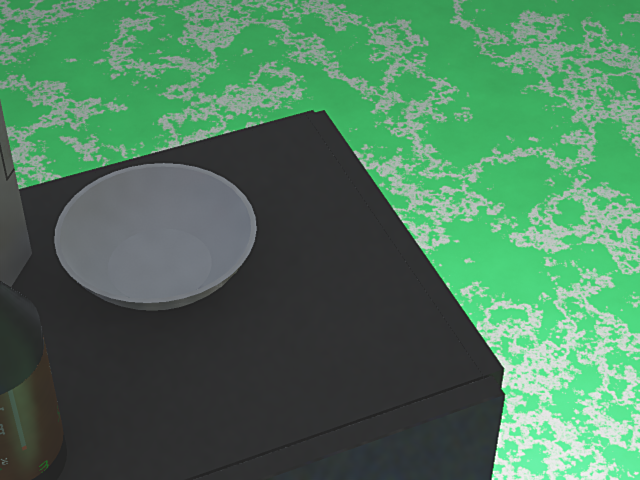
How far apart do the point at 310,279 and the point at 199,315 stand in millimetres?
67

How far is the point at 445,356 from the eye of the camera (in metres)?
0.710

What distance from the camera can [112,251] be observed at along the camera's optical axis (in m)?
0.759

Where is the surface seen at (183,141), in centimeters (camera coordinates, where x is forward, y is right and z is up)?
(171.6, -17.7, 12.7)

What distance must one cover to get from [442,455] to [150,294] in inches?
7.19

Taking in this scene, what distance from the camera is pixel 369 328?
2.375 ft

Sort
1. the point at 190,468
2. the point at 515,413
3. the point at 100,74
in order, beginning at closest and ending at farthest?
1. the point at 190,468
2. the point at 515,413
3. the point at 100,74

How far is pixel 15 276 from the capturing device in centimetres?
74.6

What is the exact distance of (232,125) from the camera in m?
1.740

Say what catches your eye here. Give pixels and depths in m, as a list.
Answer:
- bowl [155,235]: 0.769 m

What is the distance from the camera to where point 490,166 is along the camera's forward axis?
1685 millimetres

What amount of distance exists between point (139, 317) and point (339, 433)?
135 mm

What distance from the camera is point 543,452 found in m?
1.365

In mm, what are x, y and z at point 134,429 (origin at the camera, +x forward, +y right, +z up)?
(674, -94, -96)

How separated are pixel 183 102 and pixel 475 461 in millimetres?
1125

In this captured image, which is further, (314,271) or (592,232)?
(592,232)

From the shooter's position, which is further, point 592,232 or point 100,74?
point 100,74

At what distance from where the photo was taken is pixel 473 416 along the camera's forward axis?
69.4cm
